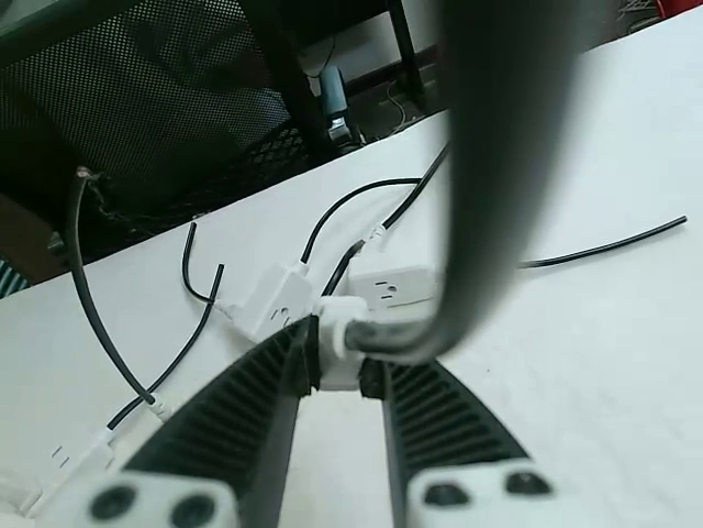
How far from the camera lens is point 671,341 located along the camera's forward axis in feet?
0.765

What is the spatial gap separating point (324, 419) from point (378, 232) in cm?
12.2

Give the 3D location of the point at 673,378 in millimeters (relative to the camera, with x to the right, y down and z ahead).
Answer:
(139, 51, 222)

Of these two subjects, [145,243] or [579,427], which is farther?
[145,243]

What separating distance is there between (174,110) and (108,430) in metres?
0.398

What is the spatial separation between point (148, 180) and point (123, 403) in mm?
397

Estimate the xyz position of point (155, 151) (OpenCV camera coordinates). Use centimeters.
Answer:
(-25.3, -13.8, 60.6)

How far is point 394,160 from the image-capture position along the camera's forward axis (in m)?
0.401

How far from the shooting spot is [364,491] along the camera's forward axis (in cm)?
23.0

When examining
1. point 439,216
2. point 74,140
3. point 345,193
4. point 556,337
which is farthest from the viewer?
point 74,140

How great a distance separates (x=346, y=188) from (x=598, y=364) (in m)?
0.229

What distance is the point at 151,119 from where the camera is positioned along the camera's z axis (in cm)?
56.7

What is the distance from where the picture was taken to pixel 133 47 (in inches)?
19.33

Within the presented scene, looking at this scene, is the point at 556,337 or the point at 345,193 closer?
the point at 556,337

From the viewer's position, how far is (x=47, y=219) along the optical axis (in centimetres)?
72.9

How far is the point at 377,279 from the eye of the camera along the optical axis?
28.0cm

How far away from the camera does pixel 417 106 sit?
1.664 meters

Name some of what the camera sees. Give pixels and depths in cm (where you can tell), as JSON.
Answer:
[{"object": "white plug", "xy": [343, 331]}, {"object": "white connector", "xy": [269, 303], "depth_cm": 28.5}]
